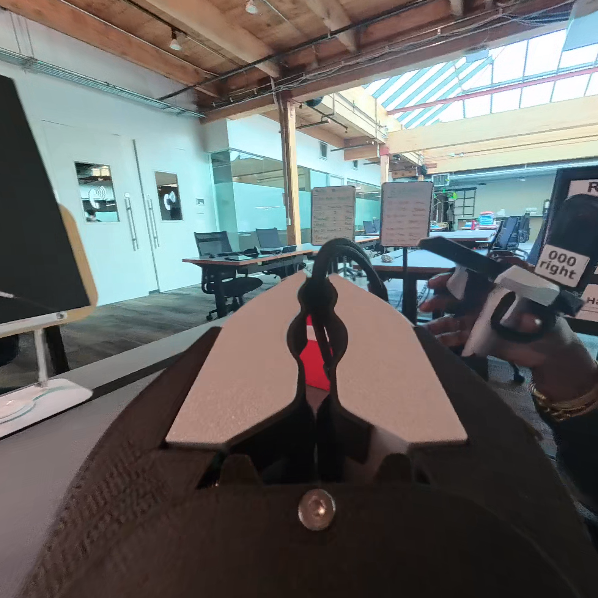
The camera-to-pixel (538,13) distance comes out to 289 centimeters.
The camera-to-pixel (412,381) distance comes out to 7 centimeters.
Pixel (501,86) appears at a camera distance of 474 centimeters.
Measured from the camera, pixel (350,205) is 168 centimeters away.
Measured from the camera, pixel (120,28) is 396 centimeters away.
